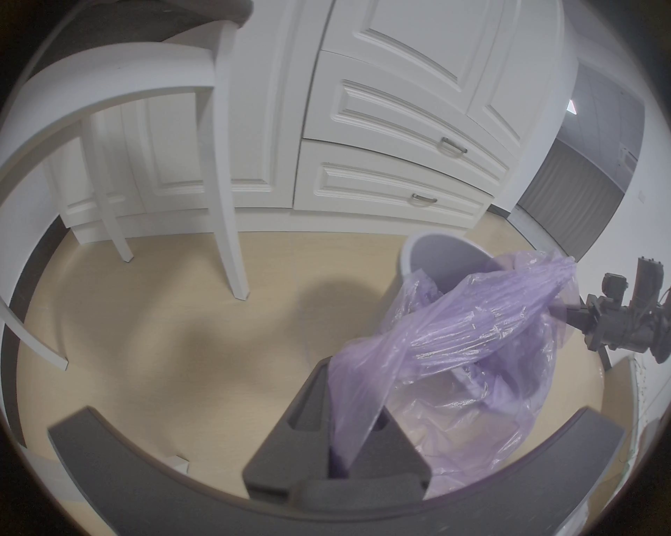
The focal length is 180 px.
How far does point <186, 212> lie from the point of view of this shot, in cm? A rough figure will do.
Maybe 38 cm.
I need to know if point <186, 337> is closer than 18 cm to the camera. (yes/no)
no
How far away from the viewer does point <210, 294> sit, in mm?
It's about 335 mm away.
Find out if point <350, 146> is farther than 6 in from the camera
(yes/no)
yes
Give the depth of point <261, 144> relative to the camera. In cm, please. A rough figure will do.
Its depth is about 32 cm.
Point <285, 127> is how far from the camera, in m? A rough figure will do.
0.30 m or so.
